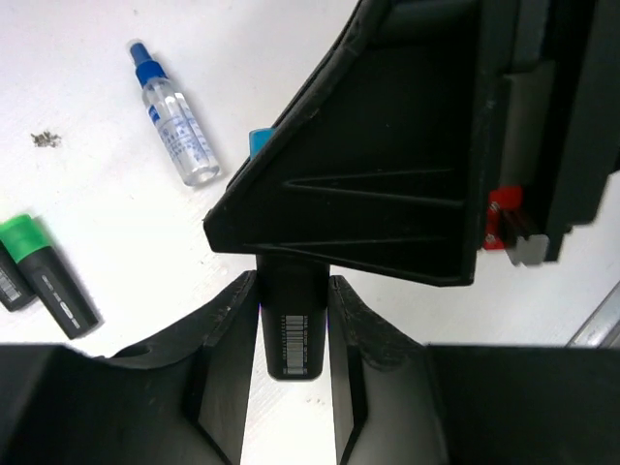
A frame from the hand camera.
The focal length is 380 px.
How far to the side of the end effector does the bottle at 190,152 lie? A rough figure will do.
Maybe 0.09 metres left.

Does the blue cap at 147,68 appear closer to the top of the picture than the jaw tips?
Yes.

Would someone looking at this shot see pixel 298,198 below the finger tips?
No.

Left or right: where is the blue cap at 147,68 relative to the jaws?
The answer is left.

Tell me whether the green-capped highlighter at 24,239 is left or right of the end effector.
Left, judging by the image.

